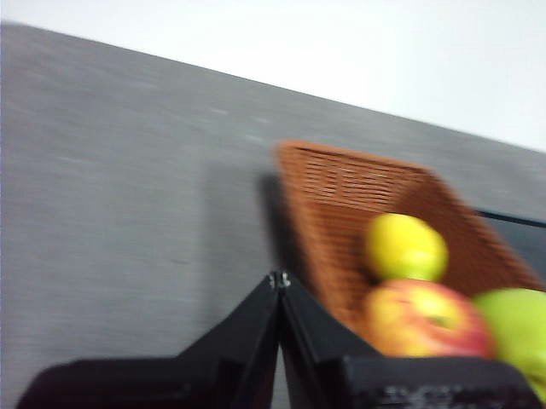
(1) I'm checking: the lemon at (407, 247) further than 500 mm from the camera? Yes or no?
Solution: no
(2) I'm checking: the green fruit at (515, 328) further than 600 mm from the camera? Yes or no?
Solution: no
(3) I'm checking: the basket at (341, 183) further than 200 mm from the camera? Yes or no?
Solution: yes
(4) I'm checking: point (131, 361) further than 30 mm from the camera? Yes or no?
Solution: yes
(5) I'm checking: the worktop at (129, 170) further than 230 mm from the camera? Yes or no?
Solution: yes
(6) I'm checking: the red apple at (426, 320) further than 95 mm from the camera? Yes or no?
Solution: yes
